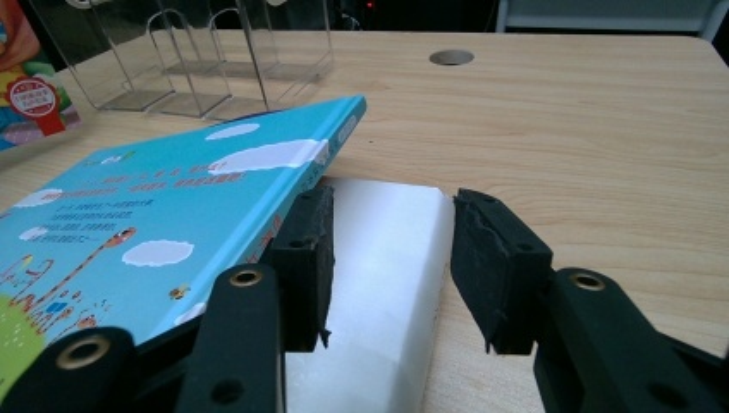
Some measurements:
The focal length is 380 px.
Which has more distance from the camera: the white block at (387, 265) or the surface at (666, 241)?
[A] the white block at (387, 265) [B] the surface at (666, 241)
B
What is the depth value of the surface at (116, 55)?
[A] 35 centimetres [B] 18 centimetres
A
Please report the distance between the lens and the sky-blue book at (172, 224).
[A] 27 centimetres [B] 16 centimetres
B
What's the distance from my viewpoint to the surface at (432, 30)?
[A] 56 centimetres [B] 33 centimetres [C] 96 centimetres [D] 164 centimetres
D
